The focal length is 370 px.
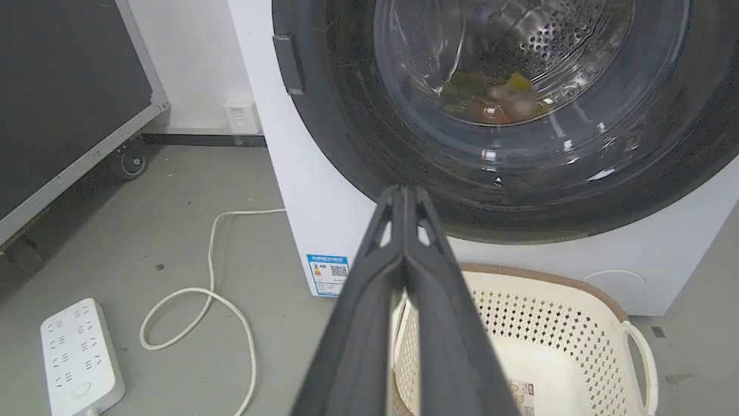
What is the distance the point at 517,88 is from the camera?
0.42 m

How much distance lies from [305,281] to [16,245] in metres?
0.63

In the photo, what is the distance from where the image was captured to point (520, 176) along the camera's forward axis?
16.92 inches

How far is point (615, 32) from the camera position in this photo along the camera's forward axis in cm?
35.1

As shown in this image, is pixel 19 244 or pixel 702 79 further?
pixel 19 244

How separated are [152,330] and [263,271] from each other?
215 millimetres

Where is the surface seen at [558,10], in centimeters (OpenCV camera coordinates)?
(20.0, -20.9, 35.6)

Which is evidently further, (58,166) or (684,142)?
(58,166)

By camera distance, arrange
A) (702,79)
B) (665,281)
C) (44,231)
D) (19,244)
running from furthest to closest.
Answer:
(44,231) → (19,244) → (665,281) → (702,79)

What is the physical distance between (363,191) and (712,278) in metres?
0.71

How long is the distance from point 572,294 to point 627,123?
267 millimetres

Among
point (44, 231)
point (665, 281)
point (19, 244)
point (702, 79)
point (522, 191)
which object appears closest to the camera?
point (702, 79)

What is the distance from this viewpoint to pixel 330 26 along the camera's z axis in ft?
1.18

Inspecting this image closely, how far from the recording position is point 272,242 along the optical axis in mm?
873

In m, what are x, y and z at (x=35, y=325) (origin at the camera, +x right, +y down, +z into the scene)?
(-0.651, 0.228, 0.782)

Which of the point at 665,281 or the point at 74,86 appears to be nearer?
the point at 665,281

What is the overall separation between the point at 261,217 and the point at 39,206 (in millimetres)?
447

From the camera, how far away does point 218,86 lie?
1111 millimetres

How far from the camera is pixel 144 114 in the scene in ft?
3.58

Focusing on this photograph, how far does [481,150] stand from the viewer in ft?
1.51

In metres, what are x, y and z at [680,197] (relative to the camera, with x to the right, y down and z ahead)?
(0.343, -0.010, 0.371)

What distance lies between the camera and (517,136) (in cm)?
44.5

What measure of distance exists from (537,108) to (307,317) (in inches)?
20.97
